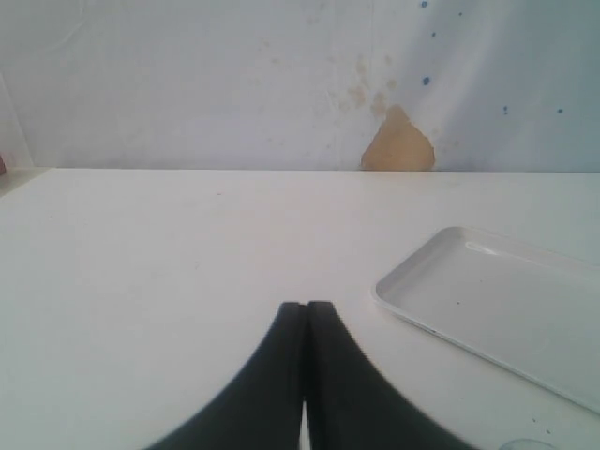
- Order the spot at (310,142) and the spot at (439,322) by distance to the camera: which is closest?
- the spot at (439,322)
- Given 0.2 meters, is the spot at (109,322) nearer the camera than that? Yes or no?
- no
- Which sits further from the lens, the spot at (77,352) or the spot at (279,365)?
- the spot at (77,352)
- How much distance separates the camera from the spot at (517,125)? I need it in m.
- 0.648 meters
